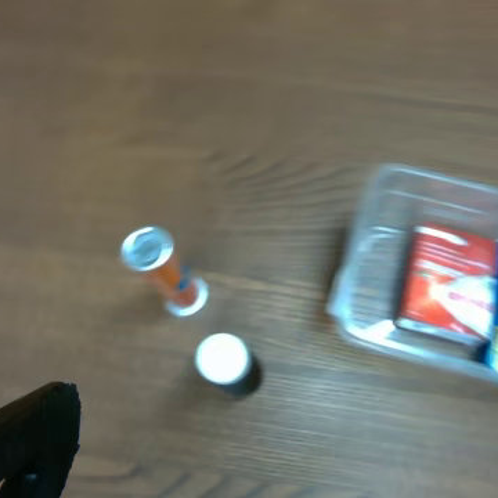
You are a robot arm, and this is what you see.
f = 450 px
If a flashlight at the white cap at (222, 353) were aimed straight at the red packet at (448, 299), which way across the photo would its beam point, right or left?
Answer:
right
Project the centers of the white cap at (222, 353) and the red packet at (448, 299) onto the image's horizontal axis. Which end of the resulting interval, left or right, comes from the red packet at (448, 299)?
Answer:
right
